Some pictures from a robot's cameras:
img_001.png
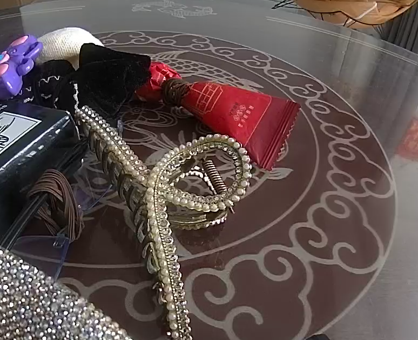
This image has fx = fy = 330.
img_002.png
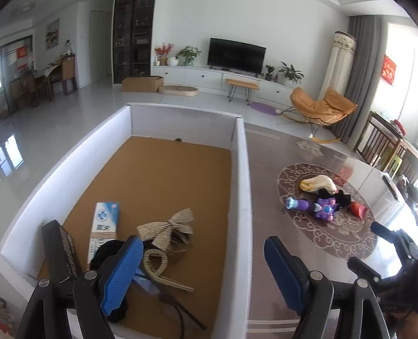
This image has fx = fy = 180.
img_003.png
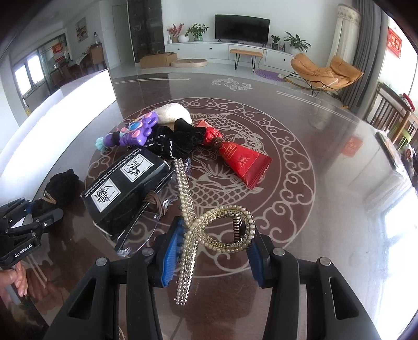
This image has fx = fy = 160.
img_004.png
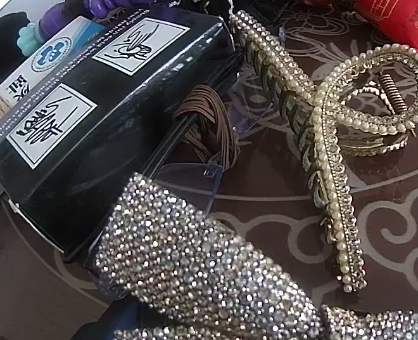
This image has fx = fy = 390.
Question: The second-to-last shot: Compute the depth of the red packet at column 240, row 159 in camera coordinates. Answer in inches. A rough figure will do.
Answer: Approximately 7 inches

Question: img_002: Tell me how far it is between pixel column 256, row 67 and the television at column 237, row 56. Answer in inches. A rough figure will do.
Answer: Approximately 14 inches

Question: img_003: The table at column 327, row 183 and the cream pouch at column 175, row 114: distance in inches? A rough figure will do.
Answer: Approximately 10 inches

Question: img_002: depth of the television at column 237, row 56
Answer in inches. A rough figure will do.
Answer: Approximately 98 inches

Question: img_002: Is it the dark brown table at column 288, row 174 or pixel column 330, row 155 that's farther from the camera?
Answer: Pixel column 330, row 155

